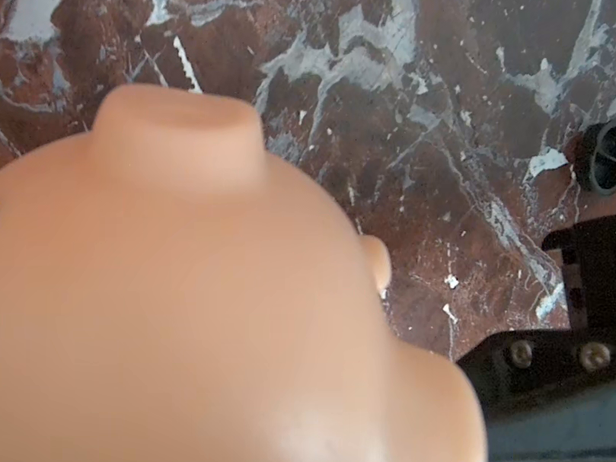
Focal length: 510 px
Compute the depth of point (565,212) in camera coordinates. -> Roughly 12.1 in.
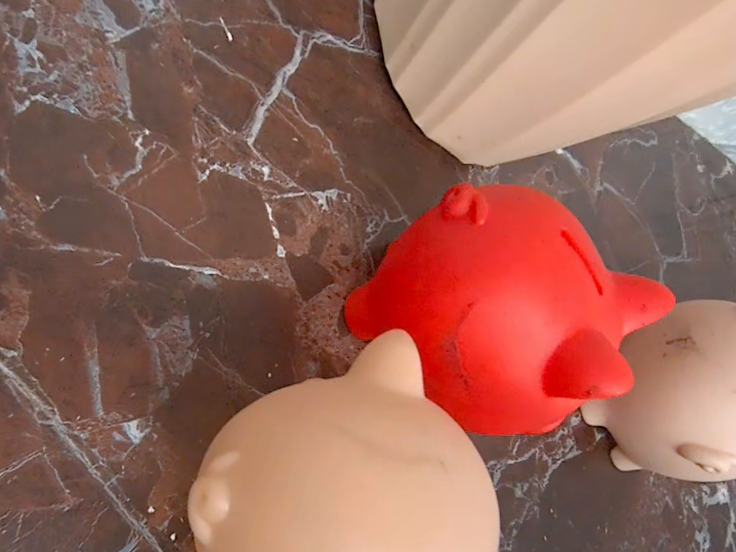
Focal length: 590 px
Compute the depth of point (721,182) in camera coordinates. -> Roughly 29.7 in.
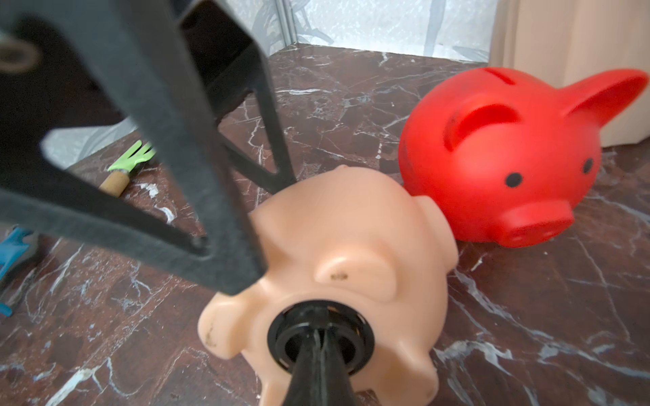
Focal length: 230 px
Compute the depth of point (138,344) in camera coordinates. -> Roughly 7.2 in.
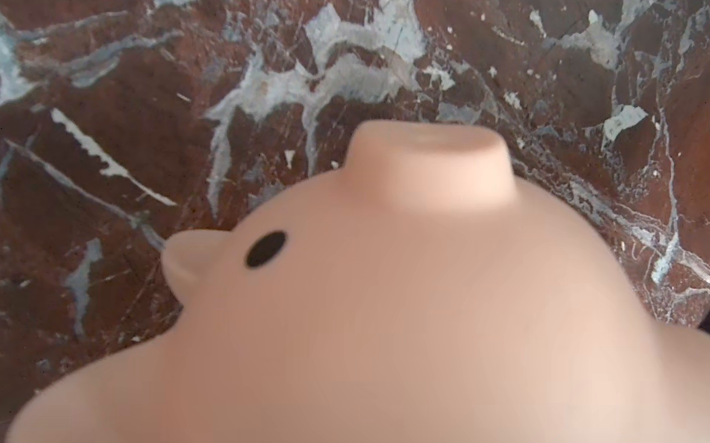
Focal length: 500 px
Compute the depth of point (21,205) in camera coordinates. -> Roughly 5.0 in.
